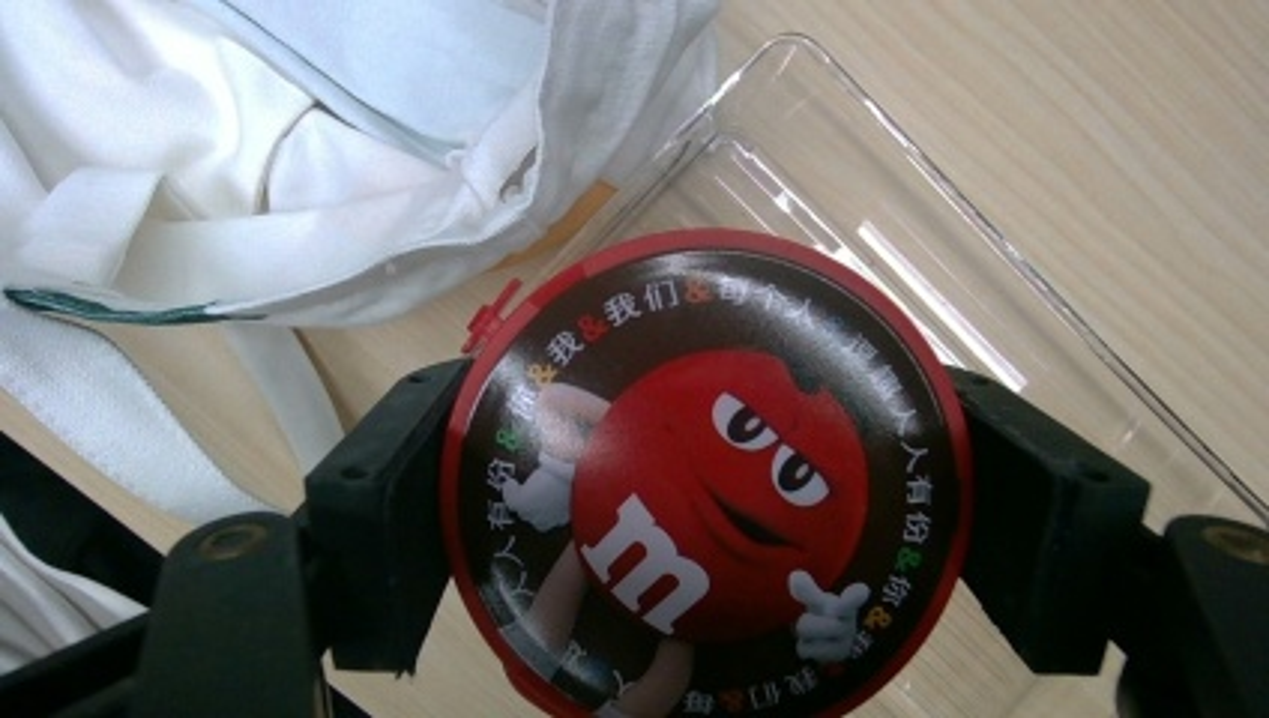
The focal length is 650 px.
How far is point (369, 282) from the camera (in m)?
0.15
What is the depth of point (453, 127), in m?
0.24
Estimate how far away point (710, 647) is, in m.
0.07
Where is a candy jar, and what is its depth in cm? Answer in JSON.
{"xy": [704, 477], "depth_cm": 6.8}
